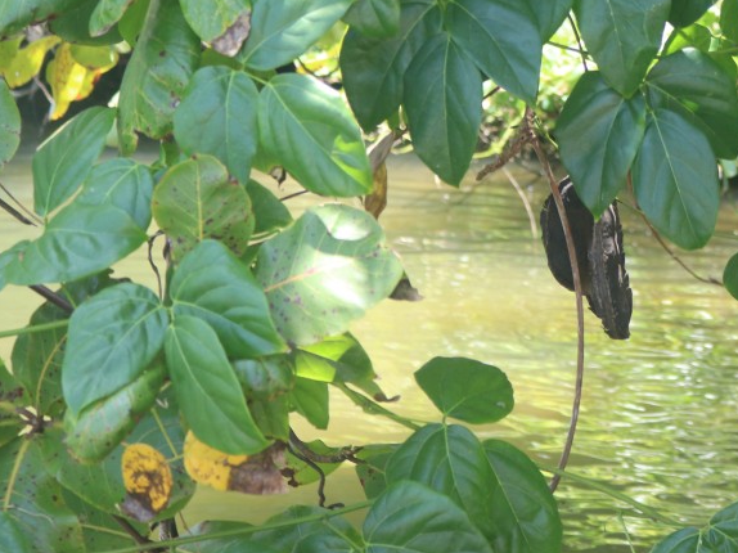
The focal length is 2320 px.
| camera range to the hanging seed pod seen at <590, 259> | 197 cm |
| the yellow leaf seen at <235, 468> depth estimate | 157 cm |
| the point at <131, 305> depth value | 140 cm |
